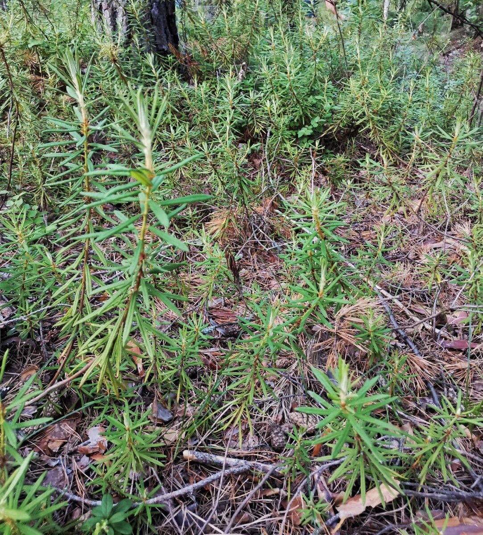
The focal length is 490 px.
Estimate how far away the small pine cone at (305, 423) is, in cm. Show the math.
Endpoints: (288, 414), (318, 421)
Physical size ≈ 3.8 cm
Apparent size = √((318 - 288)² + (421 - 414)²) = 31 px
Distance from the camera = focal length × physical size / apparent size = 490 × 3.8 / 31 = 60.1 cm
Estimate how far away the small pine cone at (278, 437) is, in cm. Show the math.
Endpoints: (278, 425), (278, 449)
Physical size ≈ 2.9 cm
Apparent size = 449 - 425 = 24 px
Distance from the camera = focal length × physical size / apparent size = 490 × 2.9 / 24 = 59.2 cm
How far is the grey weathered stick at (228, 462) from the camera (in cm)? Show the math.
Endpoints: (182, 453), (271, 469)
Physical size ≈ 10.2 cm
Apparent size = √((271 - 182)² + (469 - 453)²) = 90 px
Distance from the camera = focal length × physical size / apparent size = 490 × 10.2 / 90 = 55.5 cm
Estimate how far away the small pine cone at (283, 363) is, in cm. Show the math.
Endpoints: (275, 364), (292, 362)
Physical size ≈ 2.3 cm
Apparent size = √((292 - 275)² + (364 - 362)²) = 17 px
Distance from the camera = focal length × physical size / apparent size = 490 × 2.3 / 17 = 66.3 cm
